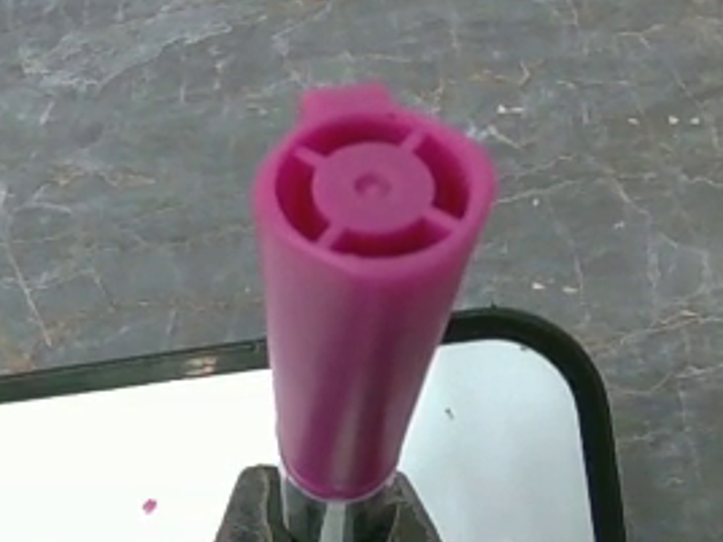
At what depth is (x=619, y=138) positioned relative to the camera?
0.375 metres

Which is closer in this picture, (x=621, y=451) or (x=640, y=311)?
(x=621, y=451)

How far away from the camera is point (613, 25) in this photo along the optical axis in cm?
40.0

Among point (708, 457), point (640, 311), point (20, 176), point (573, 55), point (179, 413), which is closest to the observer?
point (179, 413)

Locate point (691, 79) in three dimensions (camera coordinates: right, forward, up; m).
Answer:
(0.116, 0.379, 0.067)

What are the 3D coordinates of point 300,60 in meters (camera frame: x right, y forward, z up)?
(-0.024, 0.431, 0.083)

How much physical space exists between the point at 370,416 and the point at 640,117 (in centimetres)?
31.9

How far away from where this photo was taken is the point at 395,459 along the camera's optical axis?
9.5cm

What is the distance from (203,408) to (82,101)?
0.925 feet

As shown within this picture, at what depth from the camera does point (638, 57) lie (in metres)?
0.390

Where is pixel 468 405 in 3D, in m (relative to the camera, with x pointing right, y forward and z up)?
(0.019, 0.192, -0.025)

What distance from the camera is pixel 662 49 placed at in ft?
1.274

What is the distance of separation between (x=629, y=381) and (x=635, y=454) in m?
0.024

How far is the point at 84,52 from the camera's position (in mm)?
466

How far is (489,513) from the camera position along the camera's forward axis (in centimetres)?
19.3

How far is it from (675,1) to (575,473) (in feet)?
0.854

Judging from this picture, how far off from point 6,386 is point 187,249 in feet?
0.630

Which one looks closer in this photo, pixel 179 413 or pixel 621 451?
pixel 179 413

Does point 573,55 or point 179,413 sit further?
point 573,55

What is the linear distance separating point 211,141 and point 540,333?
10.10 inches

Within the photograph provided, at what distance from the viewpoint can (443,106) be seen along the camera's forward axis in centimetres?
40.1

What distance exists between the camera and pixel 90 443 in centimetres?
20.8

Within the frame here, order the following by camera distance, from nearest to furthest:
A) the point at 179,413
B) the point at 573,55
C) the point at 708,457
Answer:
the point at 179,413
the point at 708,457
the point at 573,55
